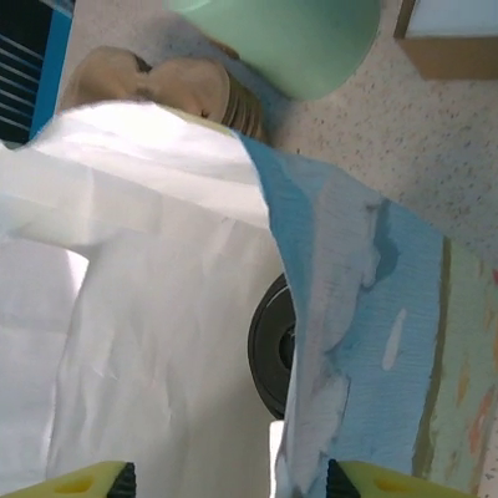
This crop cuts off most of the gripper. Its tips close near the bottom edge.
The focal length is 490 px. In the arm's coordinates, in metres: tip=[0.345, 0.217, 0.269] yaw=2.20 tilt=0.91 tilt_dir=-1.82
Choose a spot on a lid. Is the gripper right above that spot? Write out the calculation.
Lid: pixel (269, 347)
Spot straight below the gripper: (433, 440)
Gap right in the picture ≈ -0.078 m
Gap up in the picture ≈ 0.041 m
Picture right, in the arm's axes = (cos(yaw), sin(yaw)) = (cos(2.20), sin(2.20)) = (-0.589, 0.808)
Picture up, in the arm's axes = (-sin(yaw), cos(yaw)) = (-0.808, -0.589)
Move = gap right * picture right + gap up * picture up = -0.078 * (-0.589, 0.808) + 0.041 * (-0.808, -0.589) = (0.013, -0.087) m
Target = tip + move = (0.345, 0.217) + (0.013, -0.087) = (0.358, 0.130) m
Distance to move = sqrt(0.013^2 + (-0.087)^2) = 0.088 m
Lined up (within 0.02 m)? 0.088 >= 0.02, so no
